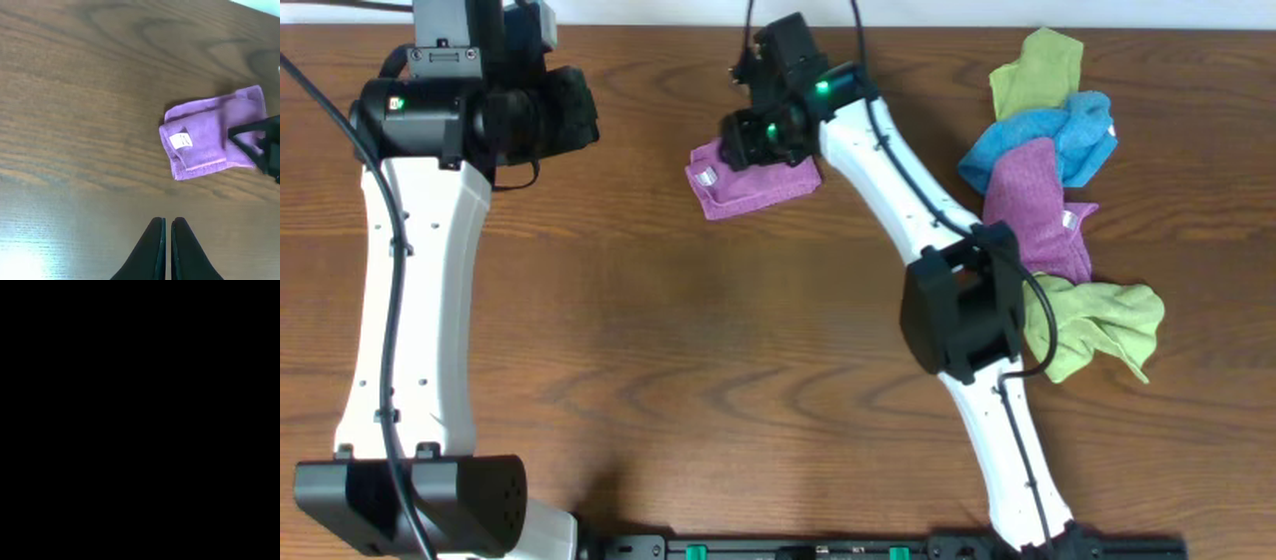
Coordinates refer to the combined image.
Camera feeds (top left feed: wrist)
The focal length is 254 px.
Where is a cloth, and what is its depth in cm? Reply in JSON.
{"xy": [212, 144], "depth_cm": 39.7}
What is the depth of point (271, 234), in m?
0.436
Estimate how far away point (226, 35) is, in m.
0.447
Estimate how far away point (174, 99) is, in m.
0.403
